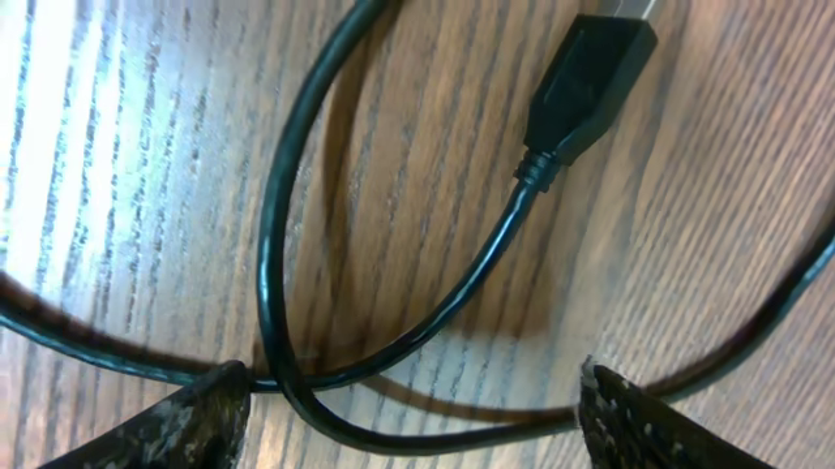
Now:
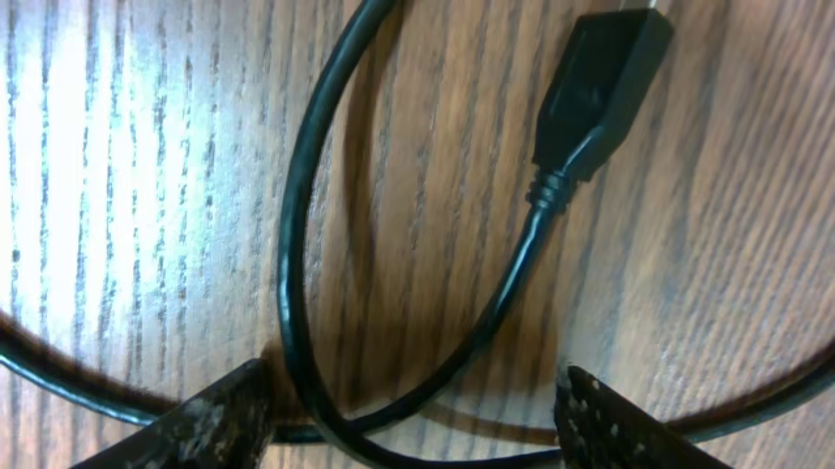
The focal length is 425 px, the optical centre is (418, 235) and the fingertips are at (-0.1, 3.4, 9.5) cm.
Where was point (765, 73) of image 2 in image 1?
[707, 92]
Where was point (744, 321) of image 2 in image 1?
[672, 308]
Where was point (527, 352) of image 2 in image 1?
[486, 324]
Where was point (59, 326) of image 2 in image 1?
[20, 270]
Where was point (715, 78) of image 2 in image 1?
[667, 91]
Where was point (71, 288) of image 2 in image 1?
[37, 231]
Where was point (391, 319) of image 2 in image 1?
[363, 286]
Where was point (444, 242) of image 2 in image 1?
[420, 216]
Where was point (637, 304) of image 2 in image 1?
[585, 286]
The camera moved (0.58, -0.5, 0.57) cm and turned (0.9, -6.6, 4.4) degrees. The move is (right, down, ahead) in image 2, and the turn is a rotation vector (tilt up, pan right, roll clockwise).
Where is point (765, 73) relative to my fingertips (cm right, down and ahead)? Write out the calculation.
In image 1: (707, 92)
Lens distortion: small
Without the rotation = (707, 92) rotated by (-0.9, 6.6, -4.4) degrees = (770, 61)
Disparity in y = 61 − 73 = -12 px
Pixels from centre = 61 − 235 = -174 px
Depth = (focal length × move down − pixels from centre × move ahead) / disparity = (425 × (-0.5) − (-174) × 0.57) / (-12) = (-212.5 − (-99.18)) / (-12) = -113.32 / (-12) = 9.4 cm
Right of the camera ≈ 7.8 cm
Down from the camera ≈ -3.7 cm
From the fingertips = (right, down, depth) − fingertips = (7.8, -3.7, 9.4) − (-0.1, 3.4, 9.5) = (7.9, -7.1, -0.1) cm
Is that point where the fingertips would close? no
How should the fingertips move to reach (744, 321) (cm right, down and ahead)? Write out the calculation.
In image 1: (672, 308)
Lens distortion: small
Without the rotation = (672, 308) rotated by (-0.9, 6.6, -4.4) degrees = (750, 298)
Disparity in y = 298 − 321 = -23 px
Pixels from centre = 298 − 235 = 63 px
Depth = (focal length × move down − pixels from centre × move ahead) / disparity = (425 × (-0.5) − 63 × 0.57) / (-23) = (-212.5 − 35.91) / (-23) = -248.41 / (-23) = 10.8 cm
Right of the camera = (x − centre x) × depth / focal length = (744 − 418) × 10.8 / 425 = 8.3 cm
Down from the camera = (y − centre y) × depth / focal length = (321 − 235) × 10.8 / 425 = 2.2 cm
From the fingertips = (right, down, depth) − fingertips = (8.3, 2.2, 10.8) − (-0.1, 3.4, 9.5) = (8.4, -1.2, 1.3) cm
Is that point where the fingertips would close? no
